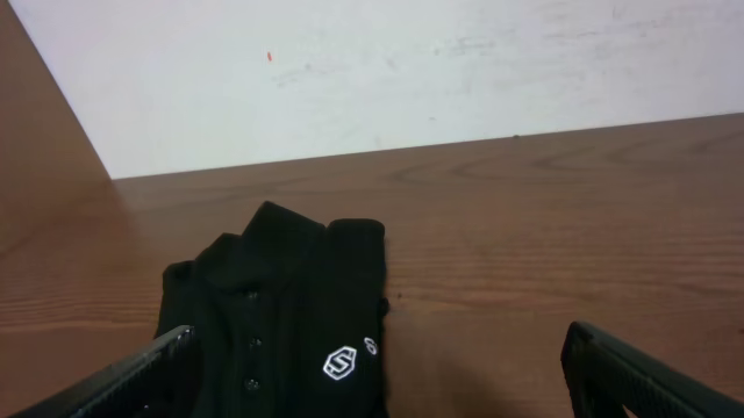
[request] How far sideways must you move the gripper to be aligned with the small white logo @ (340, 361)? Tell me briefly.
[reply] Looks like 2.2 centimetres to the left.
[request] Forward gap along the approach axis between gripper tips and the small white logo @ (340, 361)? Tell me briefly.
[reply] Roughly 10.4 centimetres ahead of the tips.
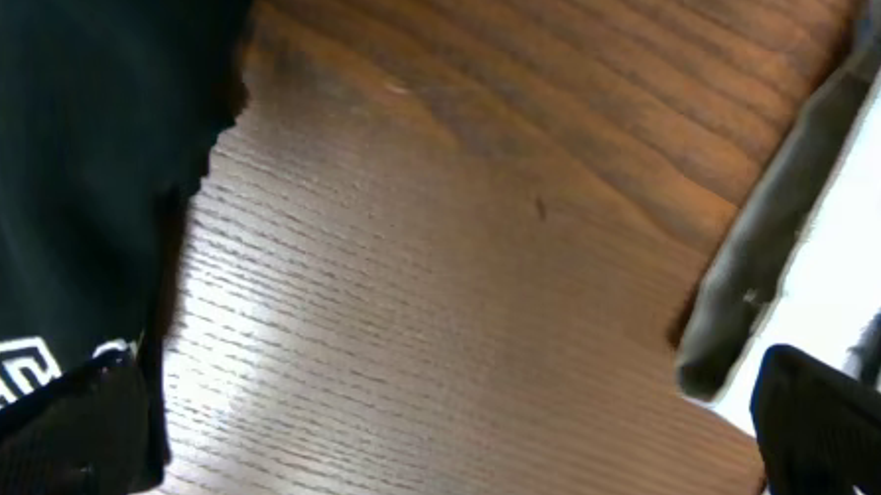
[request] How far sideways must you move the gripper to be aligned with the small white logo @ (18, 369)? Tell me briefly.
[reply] Looks like 10.9 centimetres to the left.
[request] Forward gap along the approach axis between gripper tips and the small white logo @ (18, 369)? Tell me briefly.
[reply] Roughly 5.4 centimetres ahead of the tips.
